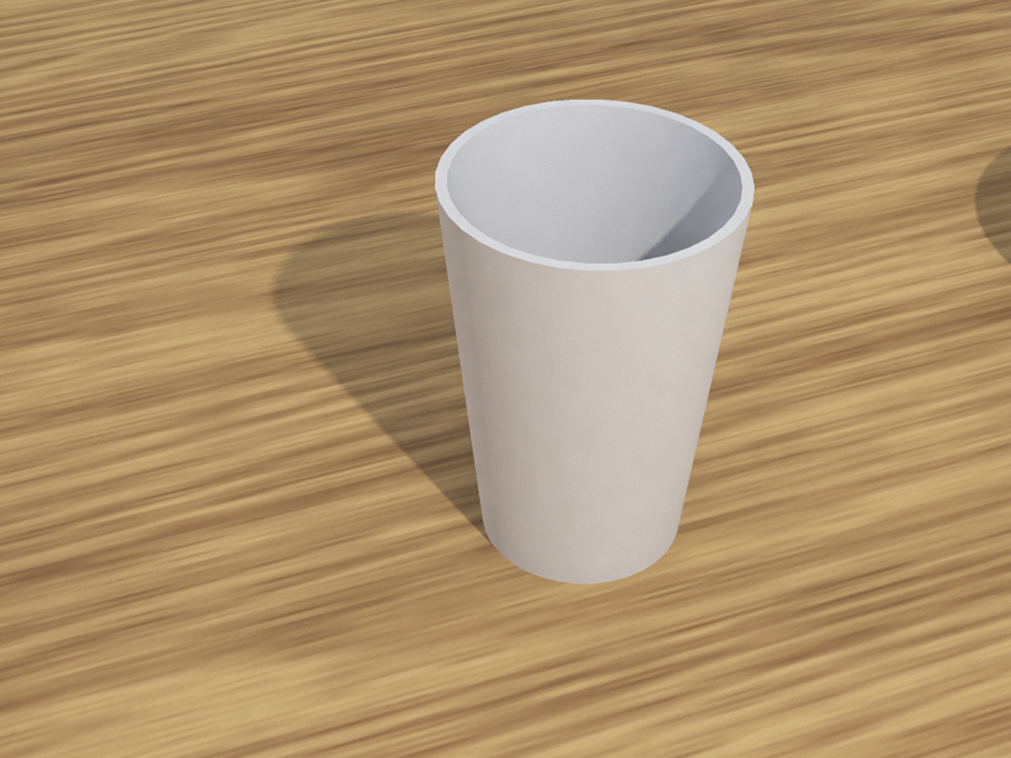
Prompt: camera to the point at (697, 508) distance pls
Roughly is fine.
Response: 0.58 metres

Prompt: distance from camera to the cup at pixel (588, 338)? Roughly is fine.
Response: 0.48 metres

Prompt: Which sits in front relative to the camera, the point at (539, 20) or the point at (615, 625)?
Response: the point at (615, 625)

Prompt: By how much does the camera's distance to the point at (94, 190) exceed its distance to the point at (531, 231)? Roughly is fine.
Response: 0.16 metres

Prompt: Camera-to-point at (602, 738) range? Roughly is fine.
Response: 0.51 metres

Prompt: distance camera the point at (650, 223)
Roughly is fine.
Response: 0.54 metres

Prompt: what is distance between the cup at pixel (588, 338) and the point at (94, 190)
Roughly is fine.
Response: 0.28 metres

